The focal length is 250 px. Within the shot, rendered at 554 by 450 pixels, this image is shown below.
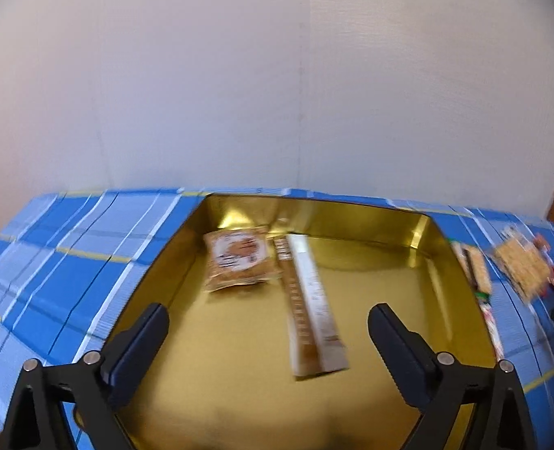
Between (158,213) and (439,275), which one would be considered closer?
(439,275)

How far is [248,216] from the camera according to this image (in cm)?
30.1

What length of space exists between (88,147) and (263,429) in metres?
0.550

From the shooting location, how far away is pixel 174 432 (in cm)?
12.1

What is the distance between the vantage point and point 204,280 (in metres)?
0.222

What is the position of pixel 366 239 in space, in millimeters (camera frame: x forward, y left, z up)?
(295, -111, -18)

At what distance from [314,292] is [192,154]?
316 millimetres

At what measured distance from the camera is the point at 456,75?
285 mm

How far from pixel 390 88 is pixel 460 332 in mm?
347

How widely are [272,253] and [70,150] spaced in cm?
50.2

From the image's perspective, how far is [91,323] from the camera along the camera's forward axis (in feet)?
0.605

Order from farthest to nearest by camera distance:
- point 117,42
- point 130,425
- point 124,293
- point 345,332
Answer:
point 117,42 > point 124,293 > point 345,332 > point 130,425

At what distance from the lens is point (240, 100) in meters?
0.352

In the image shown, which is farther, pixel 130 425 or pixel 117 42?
pixel 117 42

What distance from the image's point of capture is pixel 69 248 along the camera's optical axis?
27.8cm

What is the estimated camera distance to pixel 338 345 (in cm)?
17.7

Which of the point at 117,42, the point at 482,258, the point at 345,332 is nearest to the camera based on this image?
the point at 345,332

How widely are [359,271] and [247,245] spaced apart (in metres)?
0.124

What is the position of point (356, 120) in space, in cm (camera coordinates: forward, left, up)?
(36.0, -12.7, 16.6)

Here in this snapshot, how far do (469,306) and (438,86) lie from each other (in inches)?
13.74

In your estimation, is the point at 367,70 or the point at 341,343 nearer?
the point at 341,343

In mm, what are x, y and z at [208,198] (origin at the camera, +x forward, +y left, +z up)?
(286, 80, 31)

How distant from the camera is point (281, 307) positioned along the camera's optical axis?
222 millimetres
